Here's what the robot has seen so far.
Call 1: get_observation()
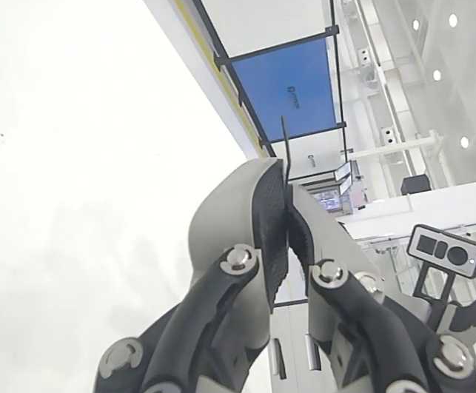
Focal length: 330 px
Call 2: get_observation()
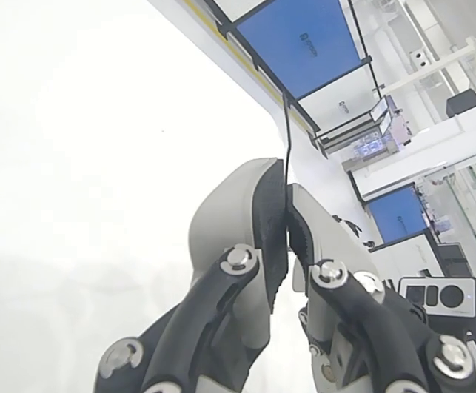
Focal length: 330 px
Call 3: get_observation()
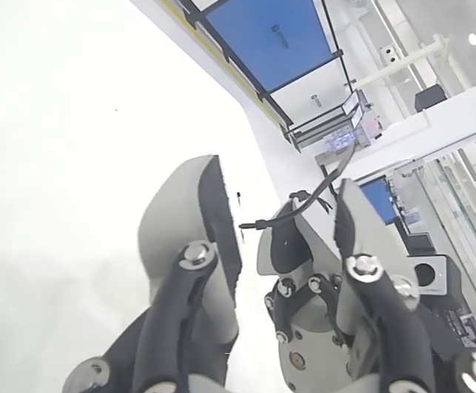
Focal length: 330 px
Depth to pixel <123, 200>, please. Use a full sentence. The picture puts pixel <123, 200> at a depth of 0.30 m.
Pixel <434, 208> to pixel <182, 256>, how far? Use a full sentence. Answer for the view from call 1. Taking depth into account, pixel <434, 208> and pixel <182, 256> are 3.03 m apart.
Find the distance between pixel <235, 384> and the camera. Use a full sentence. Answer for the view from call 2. The camera sees pixel <235, 384> at a depth of 0.09 m.
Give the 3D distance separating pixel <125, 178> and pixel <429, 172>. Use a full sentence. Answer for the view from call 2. The direct distance between pixel <125, 178> and pixel <429, 172> works out to 3.44 m.
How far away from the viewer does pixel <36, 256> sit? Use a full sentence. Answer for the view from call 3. From the look of it, pixel <36, 256> is 0.22 m from the camera.
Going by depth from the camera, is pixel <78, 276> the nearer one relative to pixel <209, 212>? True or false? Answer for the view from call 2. False.
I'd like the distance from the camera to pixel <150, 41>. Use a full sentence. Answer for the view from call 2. Along the camera's viewing axis, pixel <150, 41> is 0.39 m out.
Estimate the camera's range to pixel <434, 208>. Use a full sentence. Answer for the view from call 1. From the look of it, pixel <434, 208> is 2.82 m from the camera.
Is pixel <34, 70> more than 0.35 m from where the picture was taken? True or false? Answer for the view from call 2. False.
